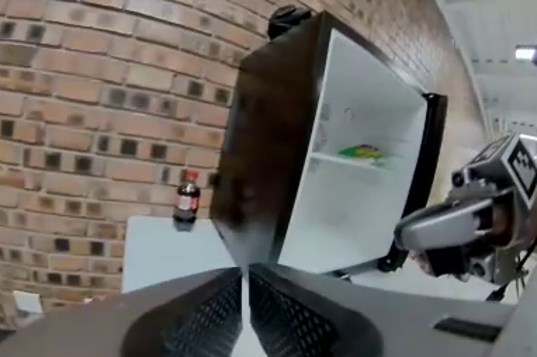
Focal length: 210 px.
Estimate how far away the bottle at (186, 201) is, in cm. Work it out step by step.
Real span ~ 14.6 cm
Edge pixels: (182, 229), (192, 170)
Span in the image = sqrt((192 - 182)**2 + (229 - 170)**2) = 60 px
Depth = focal length * real span / span in the image = 210 * 14.6 / 60 = 51.1 cm
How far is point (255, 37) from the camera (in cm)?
56.9
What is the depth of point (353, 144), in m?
0.609
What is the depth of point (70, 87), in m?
0.405
